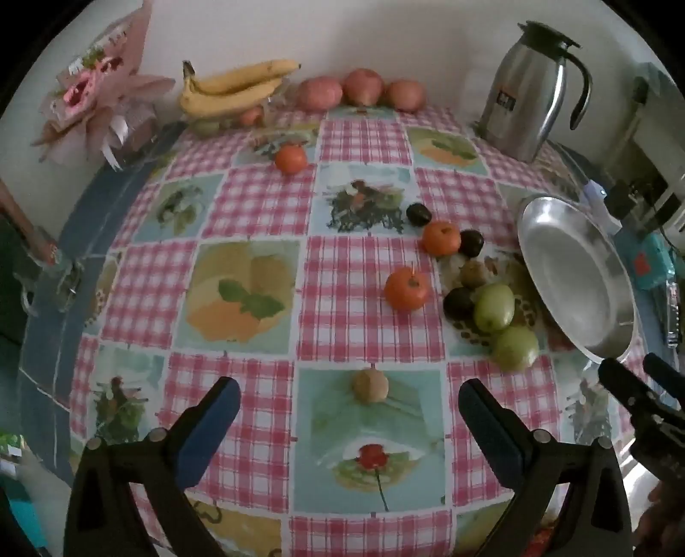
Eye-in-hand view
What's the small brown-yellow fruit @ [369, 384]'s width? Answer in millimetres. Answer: approximately 26 mm
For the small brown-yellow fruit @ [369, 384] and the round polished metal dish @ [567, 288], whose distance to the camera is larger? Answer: the round polished metal dish
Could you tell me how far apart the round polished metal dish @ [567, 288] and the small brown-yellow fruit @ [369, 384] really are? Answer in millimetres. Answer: approximately 264 mm
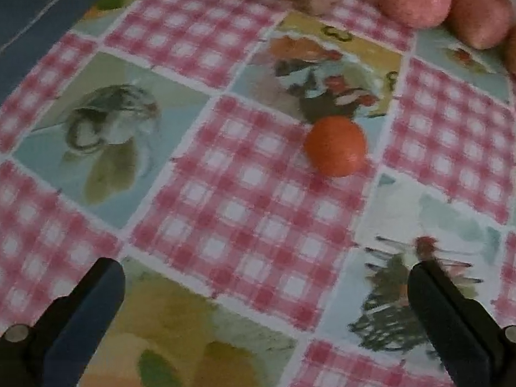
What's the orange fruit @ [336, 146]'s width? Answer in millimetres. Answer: approximately 39 mm
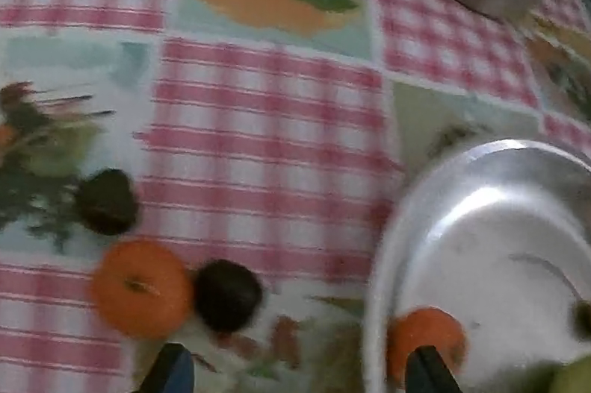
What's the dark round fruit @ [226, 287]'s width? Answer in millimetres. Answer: approximately 25 mm
